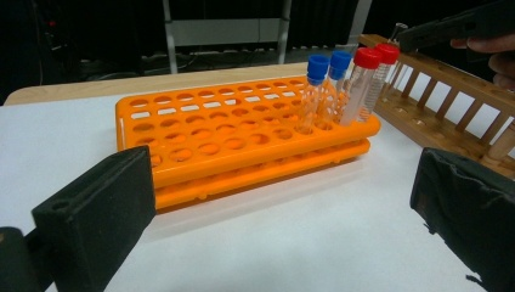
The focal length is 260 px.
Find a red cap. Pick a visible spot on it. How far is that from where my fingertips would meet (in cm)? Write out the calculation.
Where the fingertips would meet: at (279, 164), depth: about 11.4 cm
Red cap: at (367, 57), depth: about 20.9 cm
Forward = object depth - fingertip depth = 20.9 - 11.4 = 9.5 cm
Right of the fingertips: about 7.8 cm
Down from the fingertips: about -7.8 cm
Distance = sqrt(forward^2 + right^2 + down^2) = sqrt(9.5^2 + 7.8^2 + (-7.8)^2) = 14.6 cm
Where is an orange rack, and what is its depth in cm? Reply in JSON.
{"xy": [222, 139], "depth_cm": 22.3}
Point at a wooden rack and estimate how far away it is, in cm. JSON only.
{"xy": [424, 124], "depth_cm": 33.9}
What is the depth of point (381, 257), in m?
0.202
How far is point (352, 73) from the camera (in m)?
0.226
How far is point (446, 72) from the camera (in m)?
0.290
